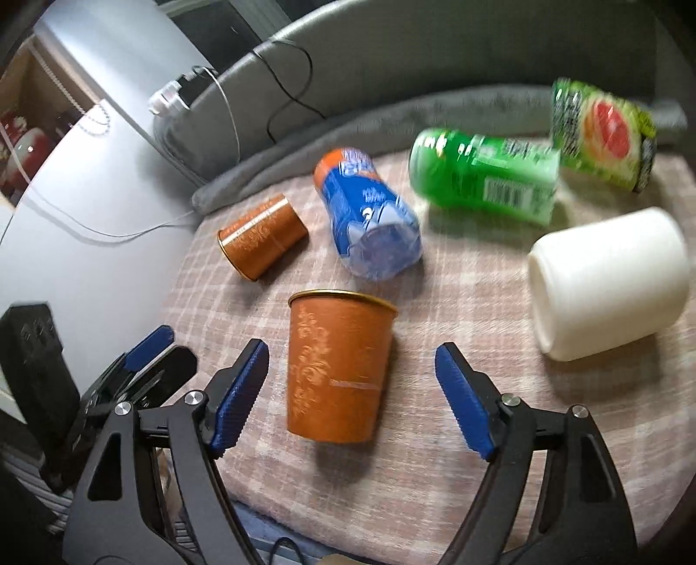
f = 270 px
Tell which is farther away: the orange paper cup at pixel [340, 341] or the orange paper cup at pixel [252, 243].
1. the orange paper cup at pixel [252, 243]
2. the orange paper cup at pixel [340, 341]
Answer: 1. the orange paper cup at pixel [252, 243]
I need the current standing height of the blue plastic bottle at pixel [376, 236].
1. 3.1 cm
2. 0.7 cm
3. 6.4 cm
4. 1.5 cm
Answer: 3. 6.4 cm
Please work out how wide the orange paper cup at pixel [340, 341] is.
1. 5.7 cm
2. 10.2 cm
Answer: 1. 5.7 cm
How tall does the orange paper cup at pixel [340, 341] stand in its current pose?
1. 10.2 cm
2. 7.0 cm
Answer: 2. 7.0 cm
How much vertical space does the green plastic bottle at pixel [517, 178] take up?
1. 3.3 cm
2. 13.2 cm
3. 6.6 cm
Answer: 3. 6.6 cm
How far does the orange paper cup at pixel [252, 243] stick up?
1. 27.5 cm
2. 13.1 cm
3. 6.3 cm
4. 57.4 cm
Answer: 3. 6.3 cm
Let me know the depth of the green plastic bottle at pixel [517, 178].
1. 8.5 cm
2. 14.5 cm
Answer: 2. 14.5 cm
